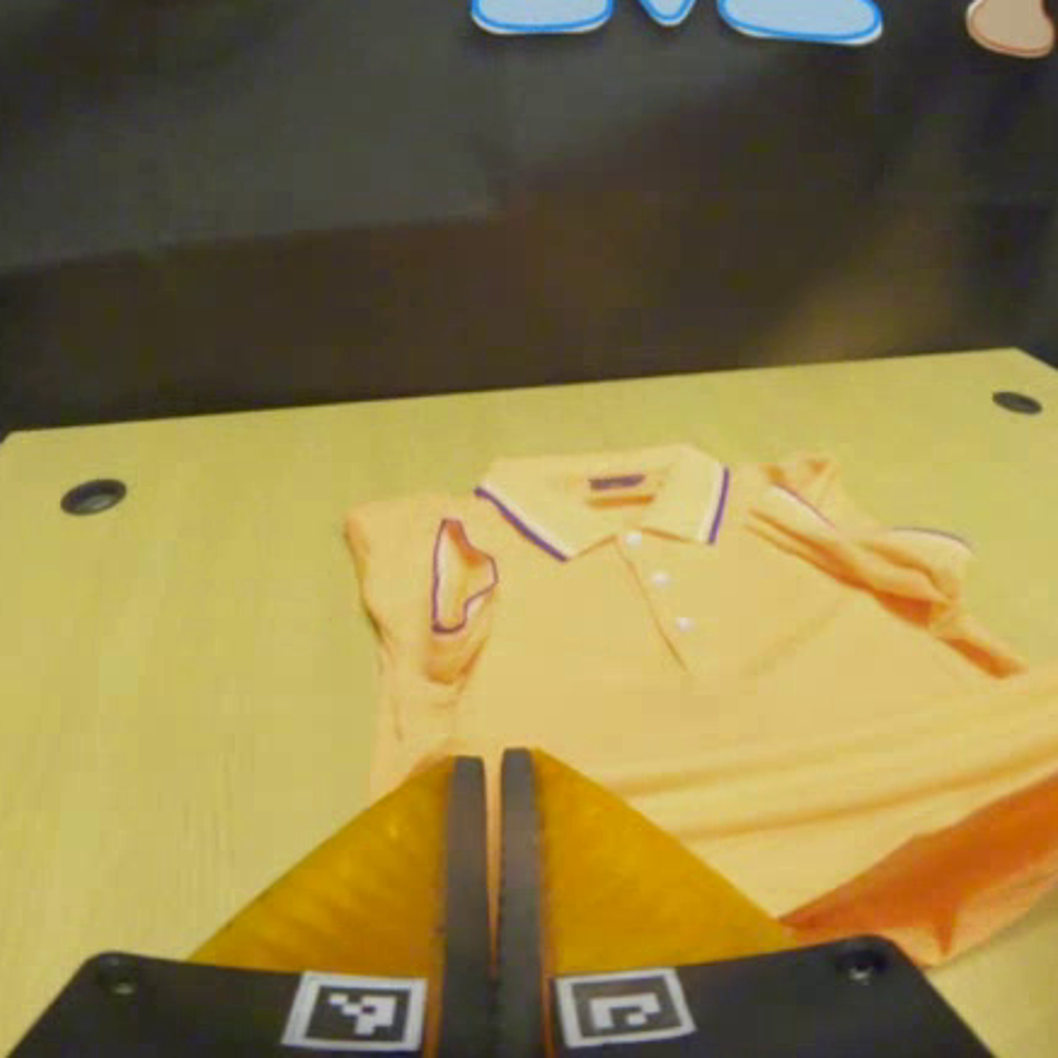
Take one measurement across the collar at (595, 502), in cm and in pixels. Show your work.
Real size ≈ 16.5 cm
Endpoints: (501, 511), (730, 491)
Size in the image = √((730 − 501)² + (511 − 491)²) = 230 px
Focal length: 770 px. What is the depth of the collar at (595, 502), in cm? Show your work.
Depth = focal length × real size / size in the image = 770 × 16.5 / 230 = 55.2 cm
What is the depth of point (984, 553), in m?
0.462
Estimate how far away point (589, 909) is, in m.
0.088
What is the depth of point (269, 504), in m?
0.574
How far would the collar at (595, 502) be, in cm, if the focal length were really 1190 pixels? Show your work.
Depth = focal length × real size / size in the image = 1190 × 16.5 / 230 = 85.4 cm
